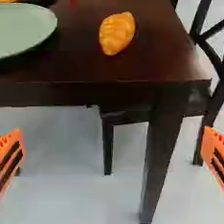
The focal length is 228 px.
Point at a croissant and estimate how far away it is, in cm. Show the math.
Pixel: (117, 34)
Edge pixels: (98, 33), (134, 33)
Apparent size = 134 - 98 = 36 px
Physical size ≈ 7.0 cm
Depth = focal length · physical size / apparent size = 228 · 7.0 / 36 = 44.3 cm
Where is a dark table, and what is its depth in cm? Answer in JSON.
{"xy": [73, 62], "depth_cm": 39.8}
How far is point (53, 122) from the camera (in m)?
1.195
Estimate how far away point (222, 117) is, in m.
1.228
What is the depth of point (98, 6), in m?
0.580
